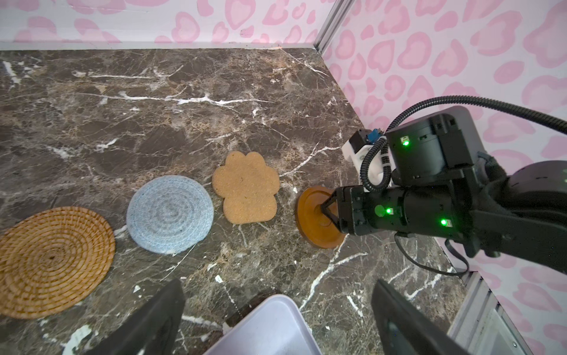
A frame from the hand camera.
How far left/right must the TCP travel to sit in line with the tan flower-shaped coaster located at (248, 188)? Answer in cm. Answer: Just about 4.4 cm to the left.
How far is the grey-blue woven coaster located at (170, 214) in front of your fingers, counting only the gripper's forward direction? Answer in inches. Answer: Still 6.5 in.
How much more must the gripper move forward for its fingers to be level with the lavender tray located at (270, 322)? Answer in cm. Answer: The lavender tray located at (270, 322): 10.0 cm.
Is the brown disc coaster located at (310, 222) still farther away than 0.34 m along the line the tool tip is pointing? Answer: no
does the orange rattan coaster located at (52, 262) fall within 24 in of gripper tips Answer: yes
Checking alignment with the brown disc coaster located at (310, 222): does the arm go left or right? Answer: For the brown disc coaster located at (310, 222), it's right.
